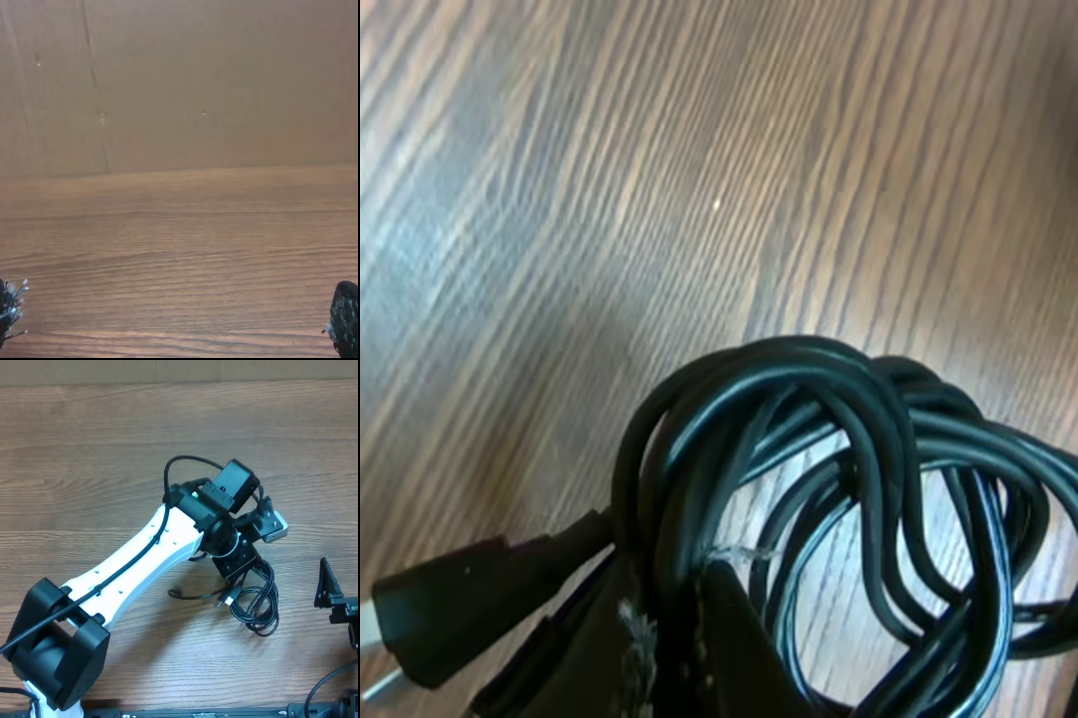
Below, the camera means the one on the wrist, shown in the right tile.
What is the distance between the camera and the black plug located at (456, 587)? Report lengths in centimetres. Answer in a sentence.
The camera sees the black plug located at (456, 587) at a depth of 10.5 cm.
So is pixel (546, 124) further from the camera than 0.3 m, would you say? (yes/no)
no
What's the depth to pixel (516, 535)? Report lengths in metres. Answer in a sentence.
Relative to the camera, pixel (516, 535) sits at a depth of 0.203 m.
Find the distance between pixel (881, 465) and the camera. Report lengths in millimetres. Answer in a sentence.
The camera sees pixel (881, 465) at a depth of 117 mm.
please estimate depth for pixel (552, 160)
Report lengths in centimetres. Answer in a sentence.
The depth of pixel (552, 160) is 20.3 cm.
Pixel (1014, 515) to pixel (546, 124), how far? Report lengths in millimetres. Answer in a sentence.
The distance separating pixel (1014, 515) and pixel (546, 124) is roughly 171 mm.
